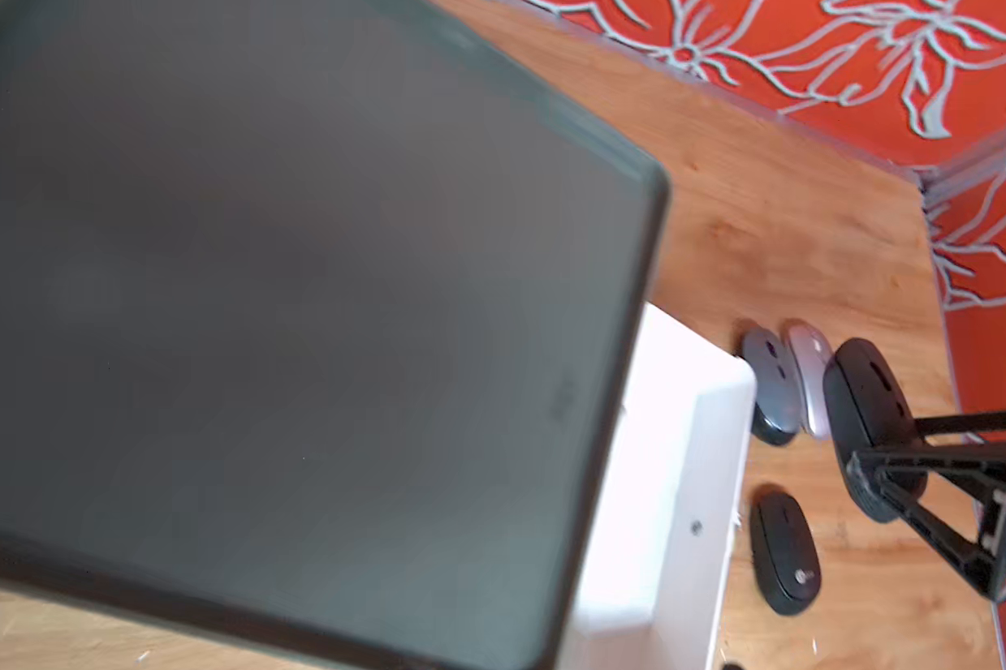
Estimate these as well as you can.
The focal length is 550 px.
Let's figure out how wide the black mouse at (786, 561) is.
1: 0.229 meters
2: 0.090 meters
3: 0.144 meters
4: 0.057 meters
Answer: 4: 0.057 meters
